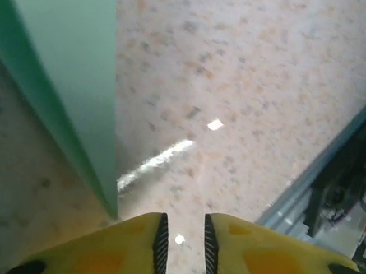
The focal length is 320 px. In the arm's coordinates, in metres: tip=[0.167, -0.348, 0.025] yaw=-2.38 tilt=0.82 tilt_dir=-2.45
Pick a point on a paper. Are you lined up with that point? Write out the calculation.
Paper: pixel (58, 21)
Going straight down, the gripper lands at: (147, 198)
Error right in the picture ~ -0.019 m
Error up in the picture ~ 0.061 m
Picture right, in the arm's axes = (cos(yaw), sin(yaw)) = (cos(-2.38), sin(-2.38)) = (-0.724, -0.690)
Picture up, in the arm's axes = (-sin(yaw), cos(yaw)) = (0.690, -0.724)
Move = error right * picture right + error up * picture up = -0.019 * (-0.724, -0.690) + 0.061 * (0.690, -0.724) = (0.056, -0.031) m
Goal = tip + move = (0.167, -0.348) + (0.056, -0.031) = (0.223, -0.379) m
Distance to move = sqrt(0.056**2 + (-0.031)**2) = 0.064 m
Lined up (within 0.02 m)? 0.064 >= 0.02, so no
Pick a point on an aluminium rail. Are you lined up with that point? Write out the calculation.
Aluminium rail: pixel (316, 170)
Going straight down, the gripper lands at: (147, 198)
Error right in the picture ~ 0.157 m
Error up in the picture ~ -0.085 m (measured parallel to the ground, though from here the point appears above the landing spot)
Picture right, in the arm's axes = (cos(yaw), sin(yaw)) = (cos(-2.38), sin(-2.38)) = (-0.724, -0.690)
Picture up, in the arm's axes = (-sin(yaw), cos(yaw)) = (0.690, -0.724)
Move = error right * picture right + error up * picture up = 0.157 * (-0.724, -0.690) + (-0.085) * (0.690, -0.724) = (-0.172, -0.047) m
Goal = tip + move = (0.167, -0.348) + (-0.172, -0.047) = (-0.005, -0.395) m
Distance to move = sqrt((-0.172)**2 + (-0.047)**2) = 0.178 m
Lined up (within 0.02 m)? 0.178 >= 0.02, so no
